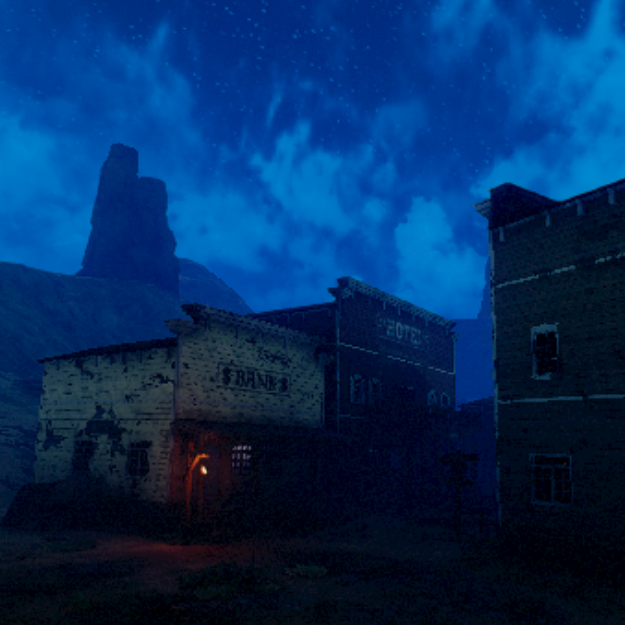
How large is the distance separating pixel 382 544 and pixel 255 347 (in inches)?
414

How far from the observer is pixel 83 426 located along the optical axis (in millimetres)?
26163

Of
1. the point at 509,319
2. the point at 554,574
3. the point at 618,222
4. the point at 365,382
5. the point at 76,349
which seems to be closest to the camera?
the point at 554,574

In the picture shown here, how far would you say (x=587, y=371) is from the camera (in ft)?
57.7

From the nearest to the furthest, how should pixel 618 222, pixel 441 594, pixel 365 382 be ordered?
pixel 441 594, pixel 618 222, pixel 365 382

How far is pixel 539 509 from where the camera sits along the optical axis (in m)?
18.1

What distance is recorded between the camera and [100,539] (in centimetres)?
1970

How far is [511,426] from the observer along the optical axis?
19426 millimetres

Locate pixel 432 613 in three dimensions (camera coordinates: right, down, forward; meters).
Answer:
(2.52, 6.36, 12.32)

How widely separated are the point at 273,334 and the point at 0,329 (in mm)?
46990

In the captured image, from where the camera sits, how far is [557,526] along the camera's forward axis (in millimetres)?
17548

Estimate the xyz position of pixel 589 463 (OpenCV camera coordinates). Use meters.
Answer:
(7.92, 4.36, 17.07)

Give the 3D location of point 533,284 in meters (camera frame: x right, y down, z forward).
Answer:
(7.19, -0.88, 19.57)

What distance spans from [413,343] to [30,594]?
31211mm

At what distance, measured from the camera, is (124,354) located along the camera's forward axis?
83.1ft

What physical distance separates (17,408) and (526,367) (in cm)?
4043

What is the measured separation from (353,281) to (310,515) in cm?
1457

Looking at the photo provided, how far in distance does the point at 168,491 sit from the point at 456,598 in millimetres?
12261

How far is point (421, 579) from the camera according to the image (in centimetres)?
1547

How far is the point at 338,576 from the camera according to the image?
15.5 metres

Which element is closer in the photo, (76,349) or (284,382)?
(284,382)

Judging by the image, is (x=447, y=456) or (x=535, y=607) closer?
(x=535, y=607)
